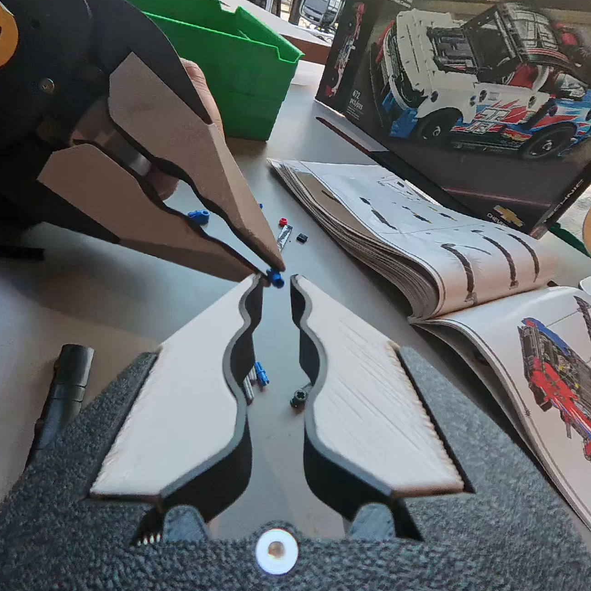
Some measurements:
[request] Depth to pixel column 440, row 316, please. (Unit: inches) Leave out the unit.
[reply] 11.2
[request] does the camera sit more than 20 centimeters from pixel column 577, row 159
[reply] Yes
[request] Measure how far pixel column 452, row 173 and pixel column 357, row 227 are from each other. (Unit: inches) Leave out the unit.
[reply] 11.5
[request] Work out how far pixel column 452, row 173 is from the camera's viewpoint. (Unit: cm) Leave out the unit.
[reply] 54.6
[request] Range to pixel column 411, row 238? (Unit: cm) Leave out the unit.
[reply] 33.2
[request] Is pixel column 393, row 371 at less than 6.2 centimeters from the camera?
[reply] No
